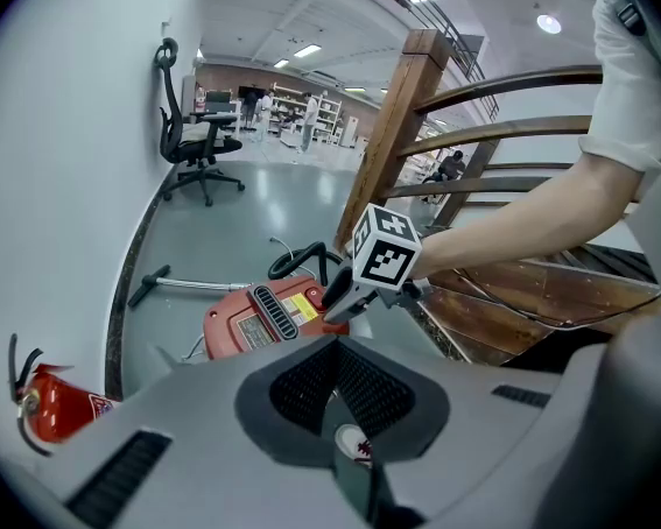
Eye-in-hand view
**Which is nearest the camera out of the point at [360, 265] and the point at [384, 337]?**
the point at [360, 265]

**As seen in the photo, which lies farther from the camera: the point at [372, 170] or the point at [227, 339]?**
the point at [372, 170]

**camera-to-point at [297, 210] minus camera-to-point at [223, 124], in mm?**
601 mm

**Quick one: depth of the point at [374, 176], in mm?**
791 mm

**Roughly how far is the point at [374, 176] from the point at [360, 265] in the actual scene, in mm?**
757 mm

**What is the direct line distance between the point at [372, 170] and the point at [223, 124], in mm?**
1021 mm

